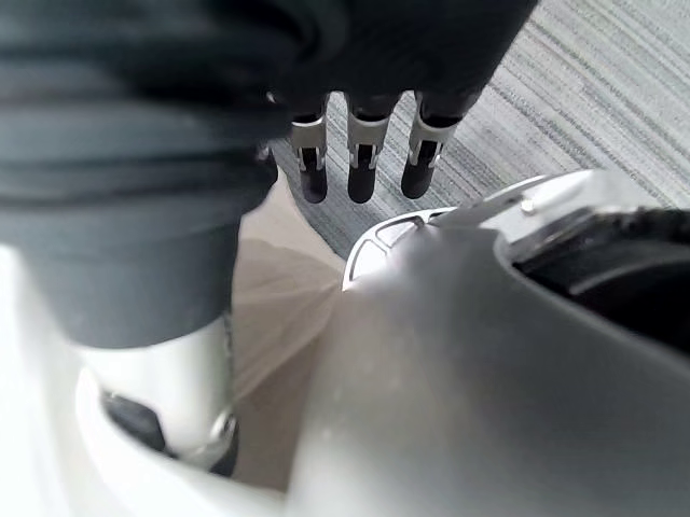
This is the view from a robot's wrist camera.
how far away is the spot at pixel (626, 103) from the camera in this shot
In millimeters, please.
From the viewpoint of this photo, the spot at pixel (626, 103) is 507 millimeters away.
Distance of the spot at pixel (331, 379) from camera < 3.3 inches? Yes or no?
No.
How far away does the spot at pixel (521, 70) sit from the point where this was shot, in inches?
From the viewpoint of this photo, the spot at pixel (521, 70) is 21.4 inches away.
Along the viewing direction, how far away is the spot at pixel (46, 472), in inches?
In this image, the depth of the spot at pixel (46, 472) is roughly 3.5 inches.
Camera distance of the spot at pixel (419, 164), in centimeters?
Looking through the camera, the spot at pixel (419, 164) is about 15.7 centimeters away.
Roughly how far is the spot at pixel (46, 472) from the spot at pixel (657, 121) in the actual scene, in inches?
A string stretched from the spot at pixel (46, 472) to the spot at pixel (657, 121) would measure 30.2 inches.
